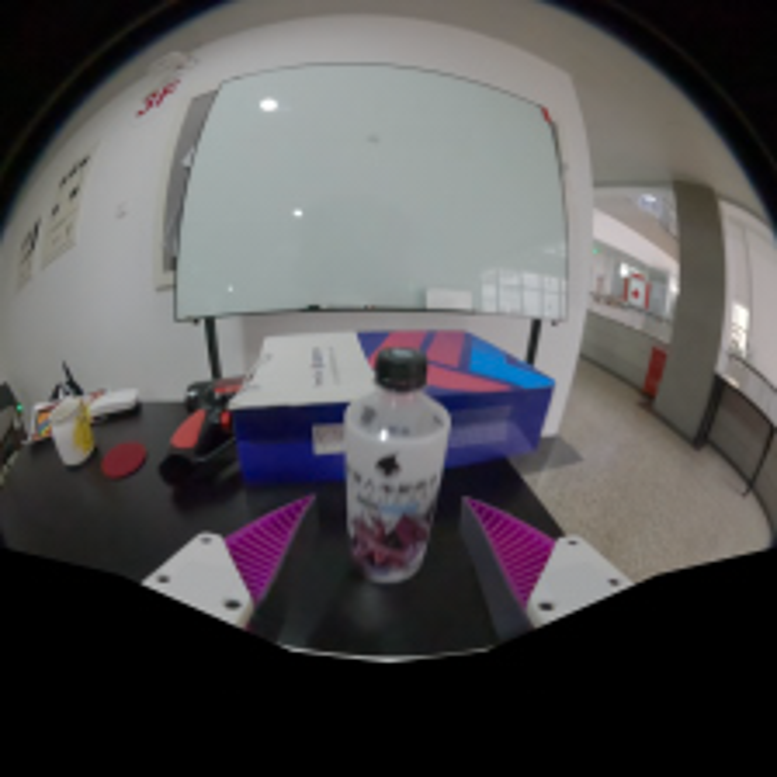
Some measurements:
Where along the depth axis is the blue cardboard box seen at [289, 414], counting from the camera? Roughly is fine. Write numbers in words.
three hundred twelve millimetres
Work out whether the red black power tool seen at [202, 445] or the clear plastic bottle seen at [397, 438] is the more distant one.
the red black power tool
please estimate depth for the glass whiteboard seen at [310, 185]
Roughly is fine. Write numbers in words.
six hundred forty-four millimetres
